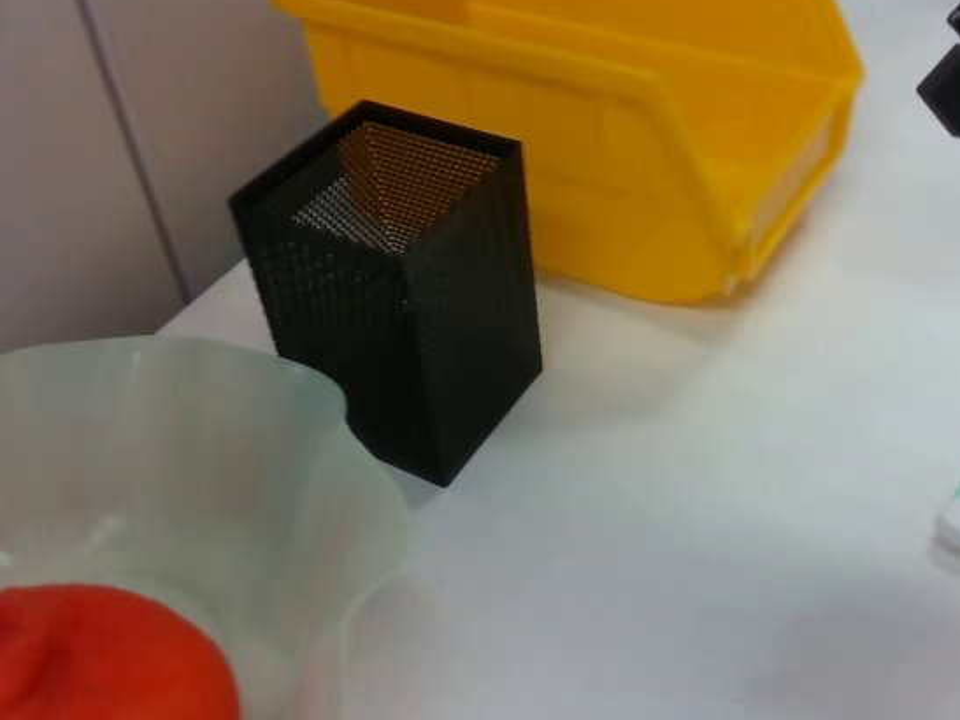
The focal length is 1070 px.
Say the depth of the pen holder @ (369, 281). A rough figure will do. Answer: 33 centimeters or so.
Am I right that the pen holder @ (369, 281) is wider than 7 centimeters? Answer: yes
